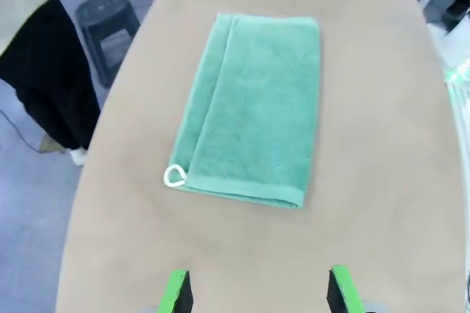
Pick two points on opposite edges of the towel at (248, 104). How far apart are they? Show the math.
Physical size ≈ 19.3 cm
Edges: (190, 94), (317, 116)
Size in the image = √((317 - 190)² + (116 - 94)²) = 129 px
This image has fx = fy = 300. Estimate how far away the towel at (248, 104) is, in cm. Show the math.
Depth = focal length × physical size / size in the image = 300 × 19.3 / 129 = 44.9 cm
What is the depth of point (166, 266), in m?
0.349
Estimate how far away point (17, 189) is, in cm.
121.8
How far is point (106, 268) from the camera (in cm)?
34.1
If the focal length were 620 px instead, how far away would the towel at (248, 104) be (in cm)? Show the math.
Depth = focal length × physical size / size in the image = 620 × 19.3 / 129 = 92.8 cm
